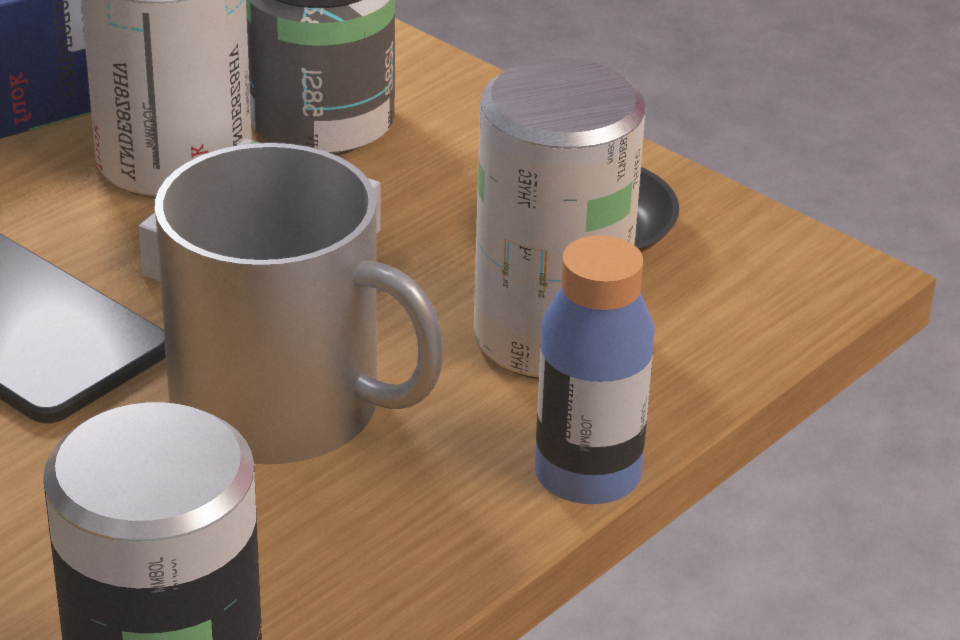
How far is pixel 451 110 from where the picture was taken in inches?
43.99

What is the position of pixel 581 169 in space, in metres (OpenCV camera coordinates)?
(0.040, -0.059, 0.877)

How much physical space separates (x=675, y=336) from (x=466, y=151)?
173 millimetres

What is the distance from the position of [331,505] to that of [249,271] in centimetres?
10.2

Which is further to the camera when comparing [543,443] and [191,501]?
[543,443]

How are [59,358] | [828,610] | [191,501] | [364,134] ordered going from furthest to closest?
1. [828,610]
2. [364,134]
3. [59,358]
4. [191,501]

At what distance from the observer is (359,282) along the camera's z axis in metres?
0.86

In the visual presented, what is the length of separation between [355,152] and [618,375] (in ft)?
0.93

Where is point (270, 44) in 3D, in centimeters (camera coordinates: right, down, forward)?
(-9.8, -12.8, 104.5)

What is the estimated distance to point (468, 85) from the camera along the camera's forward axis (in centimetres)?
113.8

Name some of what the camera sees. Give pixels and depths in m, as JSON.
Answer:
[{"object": "can", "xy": [547, 191], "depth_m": 0.883}, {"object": "bottle", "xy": [594, 375], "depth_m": 0.842}]

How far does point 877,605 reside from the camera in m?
1.93

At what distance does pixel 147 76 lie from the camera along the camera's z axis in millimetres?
1003

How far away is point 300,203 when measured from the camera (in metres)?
0.92

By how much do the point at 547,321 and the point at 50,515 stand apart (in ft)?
0.75

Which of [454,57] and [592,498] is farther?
[454,57]

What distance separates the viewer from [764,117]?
258.3cm

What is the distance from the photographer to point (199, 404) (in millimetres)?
888
